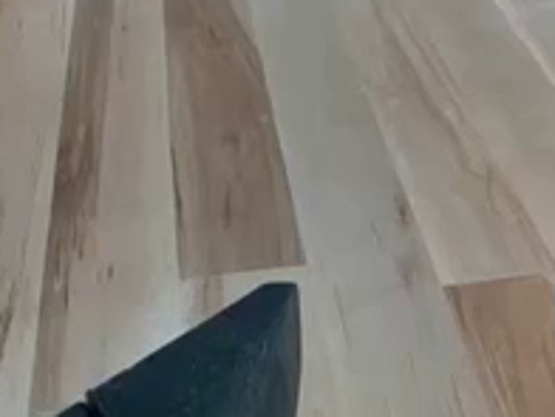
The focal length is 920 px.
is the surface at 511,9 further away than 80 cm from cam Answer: no
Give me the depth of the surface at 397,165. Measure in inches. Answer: approx. 15 in
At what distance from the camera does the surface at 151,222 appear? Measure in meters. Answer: approx. 0.35 m
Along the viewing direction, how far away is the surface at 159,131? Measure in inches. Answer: approx. 16 in
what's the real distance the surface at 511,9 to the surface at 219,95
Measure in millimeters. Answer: approx. 178 mm
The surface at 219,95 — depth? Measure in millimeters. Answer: approx. 421 mm
